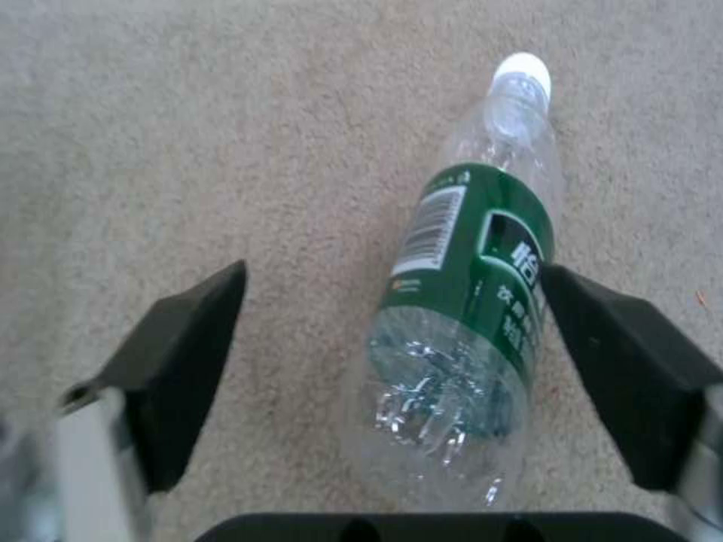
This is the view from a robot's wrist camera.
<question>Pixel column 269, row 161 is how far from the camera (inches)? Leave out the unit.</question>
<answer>7.4</answer>
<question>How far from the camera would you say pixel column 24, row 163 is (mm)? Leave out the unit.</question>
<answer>183</answer>
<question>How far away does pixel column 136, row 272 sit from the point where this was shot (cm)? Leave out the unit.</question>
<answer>16.4</answer>
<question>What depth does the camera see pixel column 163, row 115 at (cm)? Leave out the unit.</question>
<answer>19.6</answer>
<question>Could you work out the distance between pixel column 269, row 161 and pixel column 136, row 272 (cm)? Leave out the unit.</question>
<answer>7.2</answer>
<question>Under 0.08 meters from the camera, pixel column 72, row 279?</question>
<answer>no</answer>
